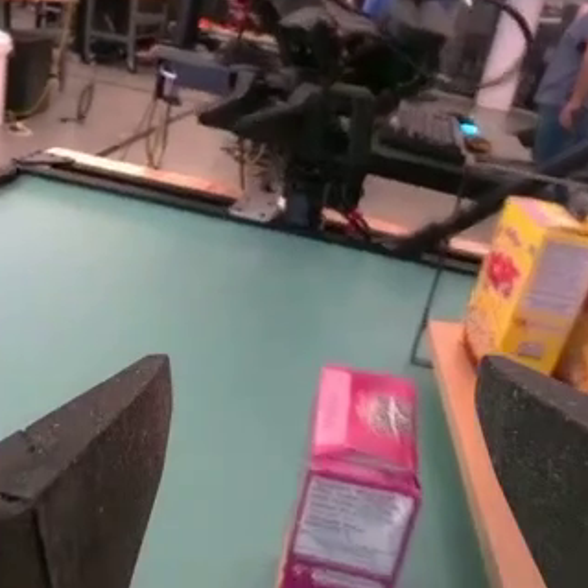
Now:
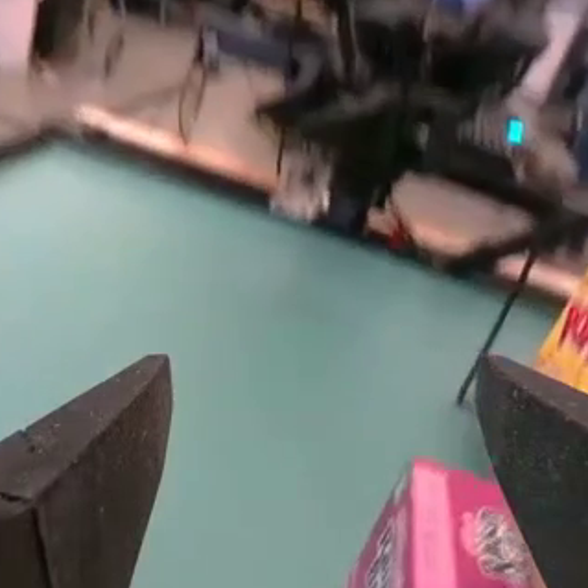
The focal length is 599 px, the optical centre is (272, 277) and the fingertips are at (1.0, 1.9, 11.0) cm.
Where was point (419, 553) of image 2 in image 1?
[319, 425]
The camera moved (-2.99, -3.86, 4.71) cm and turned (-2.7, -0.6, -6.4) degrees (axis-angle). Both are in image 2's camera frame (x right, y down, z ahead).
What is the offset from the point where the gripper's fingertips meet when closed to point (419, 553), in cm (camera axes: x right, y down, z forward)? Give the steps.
Match in image 1: (319, 425)
Lens distortion: small
Corrected for the turn = (319, 425) rotated by (2.7, 0.6, 6.4) degrees = (310, 400)
Parallax in y = 400 - 553 = -153 px
Pixels from centre = 400 - 277 = 123 px
Depth = (focal length * move down - pixels from centre * move ahead) / parallax = (599 * (-3.86) - 123 * 4.71) / (-153) = (-2312.14 - 579.33) / (-153) = -2891.47 / (-153) = 18.9 cm
Right of the camera = (x - centre x) * depth / focal length = (419 - 272) * 18.9 / 599 = 4.6 cm
Down from the camera = (y - centre y) * depth / focal length = (553 - 277) * 18.9 / 599 = 8.7 cm
Offset = (right, down, depth) - fingertips = (4.6, 8.7, 18.9) - (1.0, 1.9, 11.0) = (3.6, 6.8, 7.9) cm
Would closing now pinch that exact spot? no
